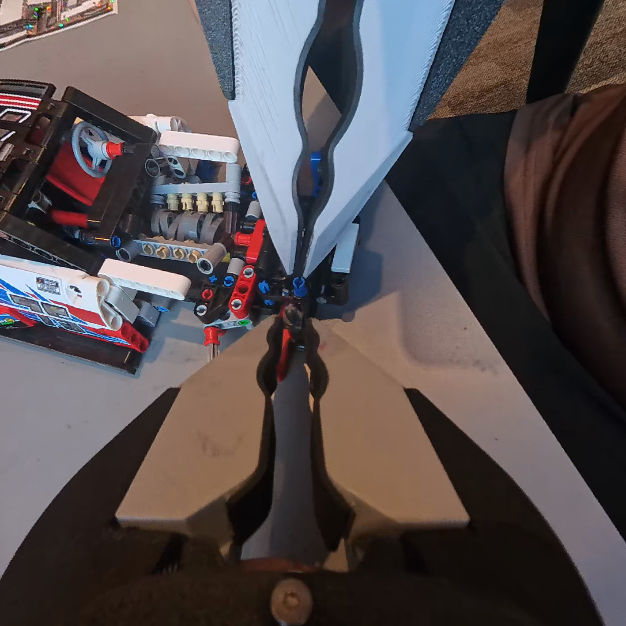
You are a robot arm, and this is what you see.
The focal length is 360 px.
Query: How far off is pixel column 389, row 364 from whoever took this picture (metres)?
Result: 0.164
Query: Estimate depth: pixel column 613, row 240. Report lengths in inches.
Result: 8.0
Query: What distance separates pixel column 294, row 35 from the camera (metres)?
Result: 0.113
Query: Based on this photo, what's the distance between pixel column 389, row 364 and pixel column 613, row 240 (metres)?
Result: 0.144
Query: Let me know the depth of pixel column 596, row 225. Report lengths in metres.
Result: 0.219
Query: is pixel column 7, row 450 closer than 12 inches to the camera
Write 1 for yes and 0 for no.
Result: 1
